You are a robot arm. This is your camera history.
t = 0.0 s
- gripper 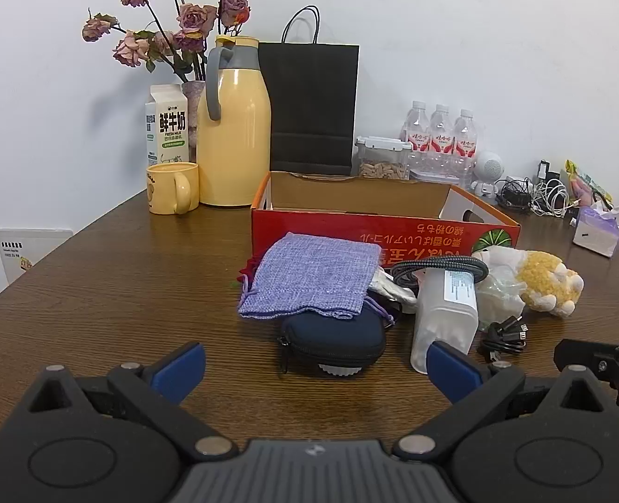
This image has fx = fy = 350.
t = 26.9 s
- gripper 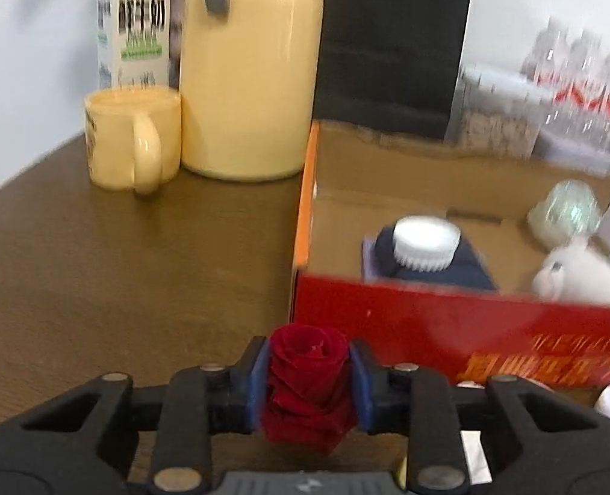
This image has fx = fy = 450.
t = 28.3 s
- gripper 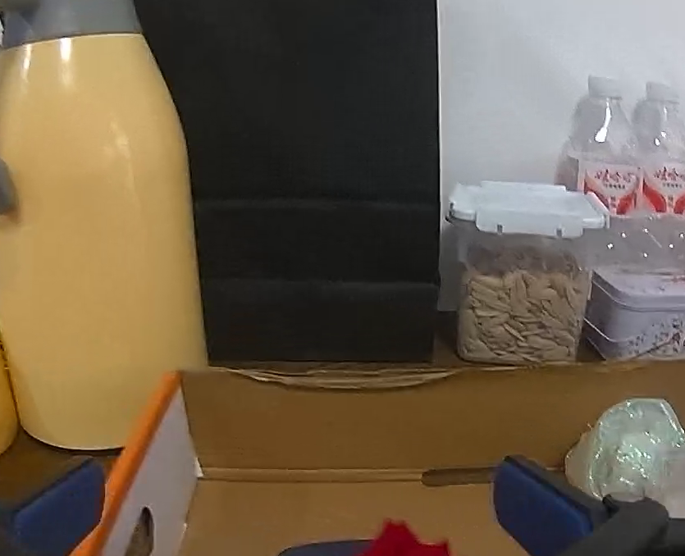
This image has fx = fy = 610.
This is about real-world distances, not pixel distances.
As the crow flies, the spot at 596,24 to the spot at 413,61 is 0.228 meters.
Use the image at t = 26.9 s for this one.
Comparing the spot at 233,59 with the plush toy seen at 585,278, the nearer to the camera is the plush toy seen at 585,278.
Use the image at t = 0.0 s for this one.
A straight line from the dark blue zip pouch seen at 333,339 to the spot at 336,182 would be 0.403 meters long.
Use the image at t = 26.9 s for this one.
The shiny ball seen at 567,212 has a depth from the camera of 0.342 meters.
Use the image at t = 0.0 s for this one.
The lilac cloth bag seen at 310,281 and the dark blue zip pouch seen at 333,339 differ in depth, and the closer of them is the dark blue zip pouch.
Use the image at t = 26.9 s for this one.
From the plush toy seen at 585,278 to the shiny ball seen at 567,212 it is 0.109 meters.
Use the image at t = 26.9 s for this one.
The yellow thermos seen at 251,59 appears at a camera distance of 0.379 meters.
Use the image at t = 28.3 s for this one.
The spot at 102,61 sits 0.315 meters from the camera.
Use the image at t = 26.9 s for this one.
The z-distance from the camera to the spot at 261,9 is 0.356 meters.
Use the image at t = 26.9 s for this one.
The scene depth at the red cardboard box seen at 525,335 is 0.196 meters.
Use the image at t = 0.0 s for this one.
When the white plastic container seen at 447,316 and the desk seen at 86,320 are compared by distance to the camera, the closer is the white plastic container.
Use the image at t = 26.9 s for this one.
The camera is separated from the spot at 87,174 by 0.417 meters.
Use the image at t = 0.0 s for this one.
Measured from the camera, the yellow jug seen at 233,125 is 0.563 meters away.
